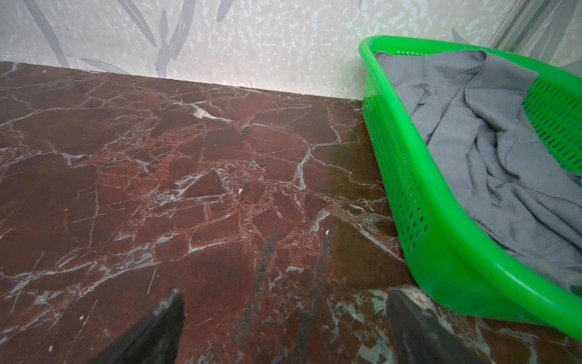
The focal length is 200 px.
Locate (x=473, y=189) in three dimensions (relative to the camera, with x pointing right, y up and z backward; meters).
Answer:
(0.208, -0.006, -0.223)

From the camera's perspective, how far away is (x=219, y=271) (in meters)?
0.171

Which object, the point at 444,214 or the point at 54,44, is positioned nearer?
the point at 444,214

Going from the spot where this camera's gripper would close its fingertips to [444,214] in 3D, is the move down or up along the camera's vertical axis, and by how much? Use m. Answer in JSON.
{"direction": "up", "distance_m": 0.035}

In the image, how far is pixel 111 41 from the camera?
39.2cm

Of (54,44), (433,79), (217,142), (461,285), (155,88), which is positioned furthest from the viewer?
(54,44)

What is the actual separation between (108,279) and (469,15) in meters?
0.569

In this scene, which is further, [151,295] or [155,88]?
[155,88]

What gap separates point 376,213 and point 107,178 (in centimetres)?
29.7

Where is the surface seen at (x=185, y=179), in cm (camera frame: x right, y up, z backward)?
(-11.1, 0.4, -23.3)

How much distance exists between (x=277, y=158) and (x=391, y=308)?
203 mm

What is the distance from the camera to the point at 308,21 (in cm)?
35.0

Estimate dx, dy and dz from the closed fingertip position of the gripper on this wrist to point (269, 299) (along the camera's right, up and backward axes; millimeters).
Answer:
(-10, -35, -66)

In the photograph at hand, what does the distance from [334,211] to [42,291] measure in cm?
24.9

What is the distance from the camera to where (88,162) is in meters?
0.241

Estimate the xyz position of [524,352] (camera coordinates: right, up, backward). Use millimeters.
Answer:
(179, -116, -151)

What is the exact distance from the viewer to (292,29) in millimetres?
358

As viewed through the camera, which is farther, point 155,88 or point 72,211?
point 155,88

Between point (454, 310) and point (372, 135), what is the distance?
0.646 feet

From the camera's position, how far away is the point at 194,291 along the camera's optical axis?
0.160m

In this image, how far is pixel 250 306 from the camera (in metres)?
0.156

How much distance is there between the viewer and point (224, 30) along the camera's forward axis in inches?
14.44

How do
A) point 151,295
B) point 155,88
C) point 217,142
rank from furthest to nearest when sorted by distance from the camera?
point 155,88
point 217,142
point 151,295

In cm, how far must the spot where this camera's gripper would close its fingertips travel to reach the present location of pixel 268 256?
9.0

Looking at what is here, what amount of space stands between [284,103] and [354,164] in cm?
16.9

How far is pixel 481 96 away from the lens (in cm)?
28.1

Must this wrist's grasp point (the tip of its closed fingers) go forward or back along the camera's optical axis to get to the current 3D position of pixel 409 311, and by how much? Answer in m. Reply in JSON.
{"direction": "back", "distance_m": 0.017}
